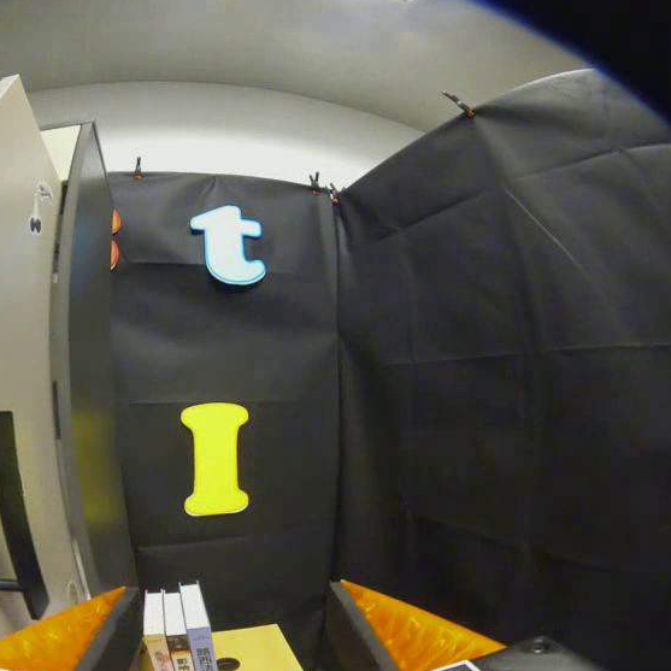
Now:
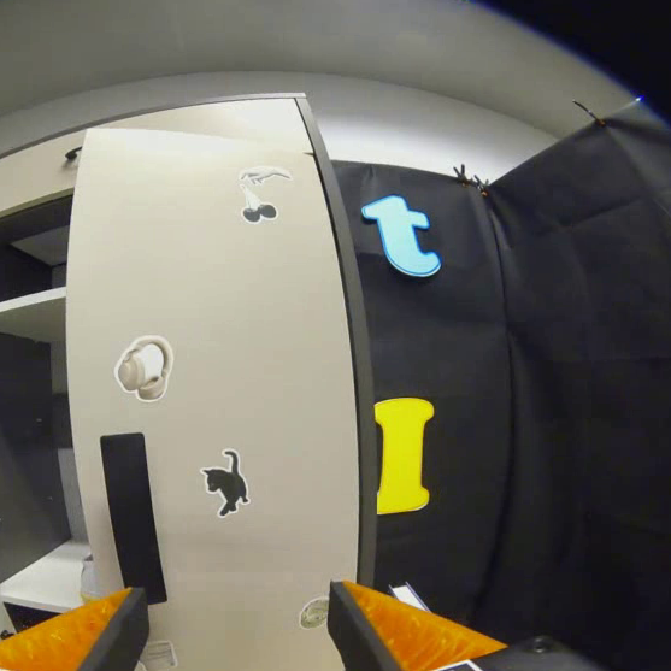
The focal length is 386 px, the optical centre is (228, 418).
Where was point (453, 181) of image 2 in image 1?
[304, 189]
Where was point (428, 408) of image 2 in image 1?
[242, 413]
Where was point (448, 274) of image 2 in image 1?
[276, 281]
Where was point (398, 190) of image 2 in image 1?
[236, 200]
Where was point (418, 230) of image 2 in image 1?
[248, 239]
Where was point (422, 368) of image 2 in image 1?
[237, 373]
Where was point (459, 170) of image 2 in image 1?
[313, 177]
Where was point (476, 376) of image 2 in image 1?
[298, 381]
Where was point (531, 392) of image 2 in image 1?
[359, 395]
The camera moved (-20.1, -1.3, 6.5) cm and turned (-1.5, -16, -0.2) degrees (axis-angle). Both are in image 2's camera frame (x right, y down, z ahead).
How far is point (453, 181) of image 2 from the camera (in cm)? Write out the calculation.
Same point in image 1: (304, 189)
Lens distortion: too large to triangulate
Depth by eye ≈ 89.9 cm
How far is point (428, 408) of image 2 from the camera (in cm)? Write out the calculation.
Same point in image 1: (242, 413)
Lens distortion: too large to triangulate
Depth by eye ≈ 90.5 cm
